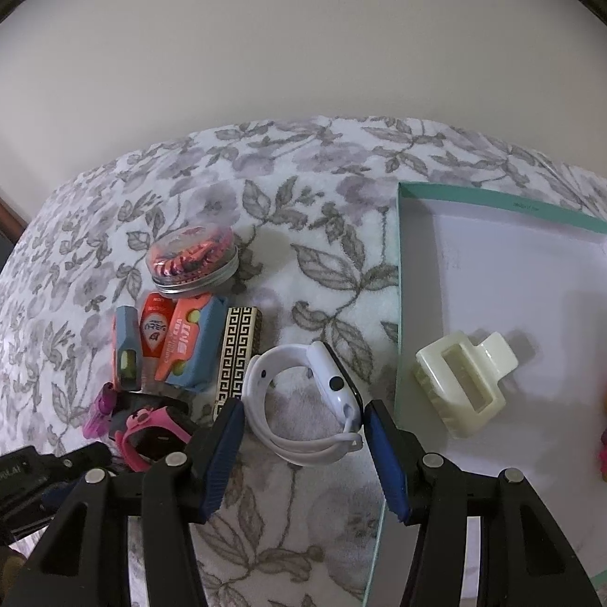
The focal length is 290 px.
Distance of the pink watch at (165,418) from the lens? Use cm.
Approx. 13.8cm
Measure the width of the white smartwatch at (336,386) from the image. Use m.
Approx. 0.046m
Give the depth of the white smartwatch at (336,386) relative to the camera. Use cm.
Approx. 11.2cm
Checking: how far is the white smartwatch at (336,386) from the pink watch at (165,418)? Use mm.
Approx. 95mm
